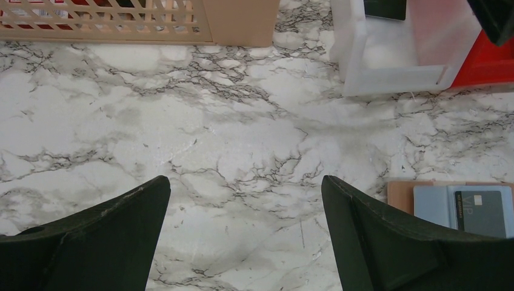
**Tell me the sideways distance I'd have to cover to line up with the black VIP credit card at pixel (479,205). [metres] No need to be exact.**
0.25 metres right

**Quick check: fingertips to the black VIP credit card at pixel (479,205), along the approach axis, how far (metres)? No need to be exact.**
~0.05 metres

